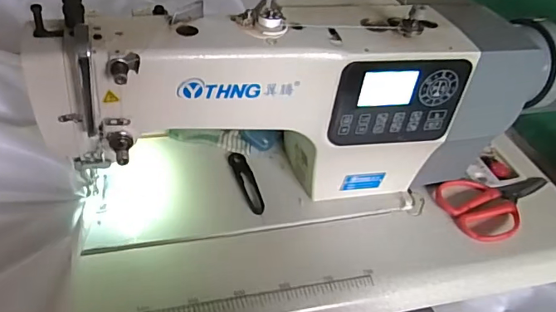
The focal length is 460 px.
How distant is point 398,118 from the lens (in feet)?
1.753

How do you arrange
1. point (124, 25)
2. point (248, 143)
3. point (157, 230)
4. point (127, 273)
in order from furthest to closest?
point (248, 143), point (157, 230), point (127, 273), point (124, 25)

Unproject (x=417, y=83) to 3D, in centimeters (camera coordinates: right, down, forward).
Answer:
(14.7, -7.8, 50.8)

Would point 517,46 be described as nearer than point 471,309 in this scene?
Yes

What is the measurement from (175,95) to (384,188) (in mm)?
331

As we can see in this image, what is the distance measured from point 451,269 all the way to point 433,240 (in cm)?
3.9

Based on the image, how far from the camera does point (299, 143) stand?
23.41 inches

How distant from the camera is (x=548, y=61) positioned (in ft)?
1.940

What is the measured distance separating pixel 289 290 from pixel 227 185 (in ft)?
0.516

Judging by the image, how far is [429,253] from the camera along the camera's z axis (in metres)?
0.591

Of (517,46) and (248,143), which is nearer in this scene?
(517,46)

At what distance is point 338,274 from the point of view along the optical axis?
0.550 metres

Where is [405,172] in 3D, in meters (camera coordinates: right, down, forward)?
(0.165, 0.020, 0.635)

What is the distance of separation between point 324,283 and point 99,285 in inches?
9.70

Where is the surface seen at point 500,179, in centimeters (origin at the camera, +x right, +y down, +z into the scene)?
(32.3, 3.3, 72.5)

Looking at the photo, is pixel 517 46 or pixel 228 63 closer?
pixel 228 63

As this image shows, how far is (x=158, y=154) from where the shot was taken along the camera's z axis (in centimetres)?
62.0

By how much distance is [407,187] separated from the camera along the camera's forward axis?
658 mm

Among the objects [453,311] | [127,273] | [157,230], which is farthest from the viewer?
[453,311]

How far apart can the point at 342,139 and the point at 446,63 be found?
0.439 ft

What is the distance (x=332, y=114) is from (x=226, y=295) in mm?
226

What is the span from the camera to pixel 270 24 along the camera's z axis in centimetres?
45.9

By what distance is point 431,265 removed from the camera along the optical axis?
0.578 metres
